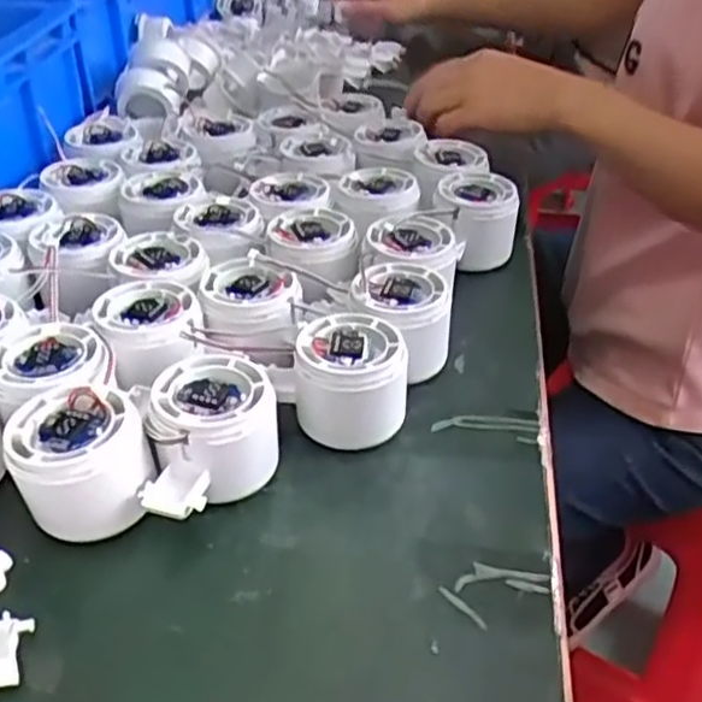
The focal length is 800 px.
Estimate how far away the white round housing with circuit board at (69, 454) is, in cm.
36.6
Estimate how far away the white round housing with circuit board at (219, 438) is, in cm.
39.0
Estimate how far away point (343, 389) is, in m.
0.393
